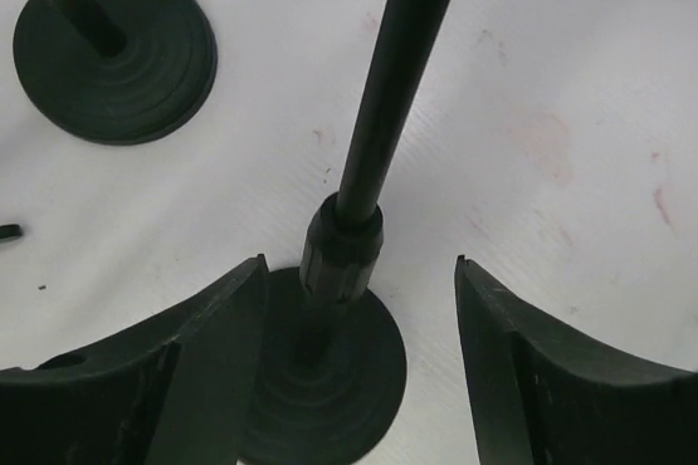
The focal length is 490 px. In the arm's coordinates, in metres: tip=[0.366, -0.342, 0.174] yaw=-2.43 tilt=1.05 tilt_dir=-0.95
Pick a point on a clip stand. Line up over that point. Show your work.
Clip stand: at (116, 53)
Spot straight below the gripper: (359, 272)
Error right in the image ≈ -0.127 m
Error up in the image ≈ 0.128 m
Image right, in the arm's axes = (cos(yaw), sin(yaw)) = (cos(-2.43), sin(-2.43)) = (-0.757, -0.653)
Image up, in the arm's axes = (-sin(yaw), cos(yaw)) = (0.653, -0.757)
Move = error right * image right + error up * image up = -0.127 * (-0.757, -0.653) + 0.128 * (0.653, -0.757) = (0.180, -0.014) m
Goal = tip + move = (0.366, -0.342) + (0.180, -0.014) = (0.546, -0.356) m
Length of the move = sqrt(0.180^2 + (-0.014)^2) = 0.181 m
Already lined up (within 0.02 m)? 0.181 >= 0.02, so no
